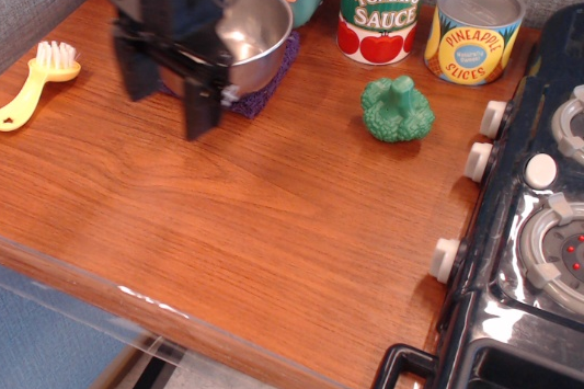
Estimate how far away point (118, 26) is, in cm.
41.1
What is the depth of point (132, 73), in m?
0.426
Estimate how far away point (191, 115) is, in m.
0.392
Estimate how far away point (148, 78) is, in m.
0.439
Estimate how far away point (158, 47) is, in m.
0.401
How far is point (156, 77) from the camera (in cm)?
44.4
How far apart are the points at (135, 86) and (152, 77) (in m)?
0.015
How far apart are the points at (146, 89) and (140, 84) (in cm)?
0.7
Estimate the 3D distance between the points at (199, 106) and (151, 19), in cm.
5.6
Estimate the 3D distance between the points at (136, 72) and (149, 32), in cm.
5.2
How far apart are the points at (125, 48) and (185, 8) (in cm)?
5.8
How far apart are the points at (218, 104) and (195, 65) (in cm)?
3.1
